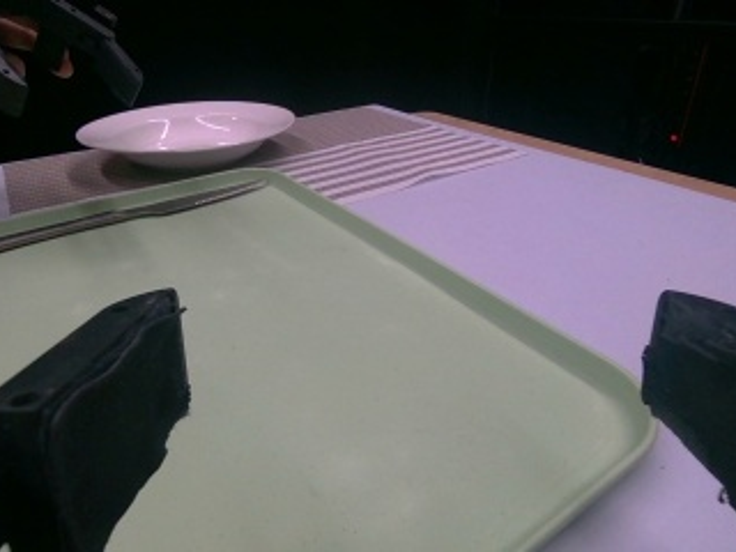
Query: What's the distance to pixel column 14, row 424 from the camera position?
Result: roughly 5.4 centimeters
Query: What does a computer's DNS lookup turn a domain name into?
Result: An IP address
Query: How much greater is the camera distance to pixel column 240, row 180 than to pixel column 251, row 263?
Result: roughly 12.7 centimeters
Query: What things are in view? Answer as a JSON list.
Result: ["green tray", "metal cutlery", "white plate", "striped mat", "table", "black gripper fingers", "another robot gripper"]
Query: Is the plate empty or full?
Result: Empty
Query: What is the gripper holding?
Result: Nothing
